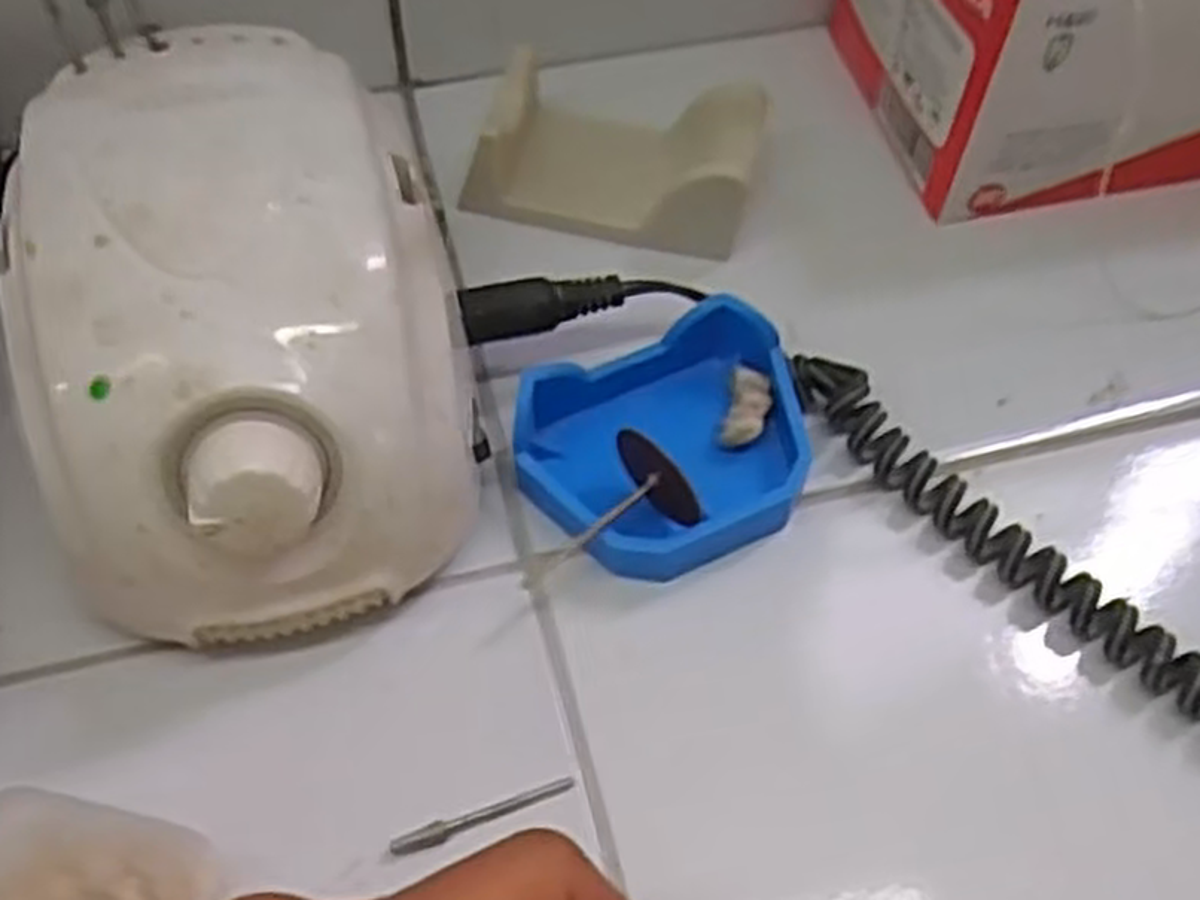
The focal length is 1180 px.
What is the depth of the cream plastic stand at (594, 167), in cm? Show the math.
Endpoints: (483, 122), (753, 177)
Real size ≈ 8.8 cm
Size in pixels = sqrt((753 - 483)^2 + (177 - 122)^2) = 276 px
Depth = focal length * real size / size in pixels = 1180 * 8.8 / 276 = 37.6 cm
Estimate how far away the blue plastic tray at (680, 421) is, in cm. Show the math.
Endpoints: (521, 491), (793, 381)
Real size ≈ 7.9 cm
Size in pixels = sqrt((793 - 521)^2 + (491 - 381)^2) = 293 px
Depth = focal length * real size / size in pixels = 1180 * 7.9 / 293 = 31.8 cm
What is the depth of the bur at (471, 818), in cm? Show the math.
Endpoints: (389, 853), (571, 776)
Real size ≈ 4.6 cm
Size in pixels = sqrt((571 - 389)^2 + (853 - 776)^2) = 198 px
Depth = focal length * real size / size in pixels = 1180 * 4.6 / 198 = 27.4 cm
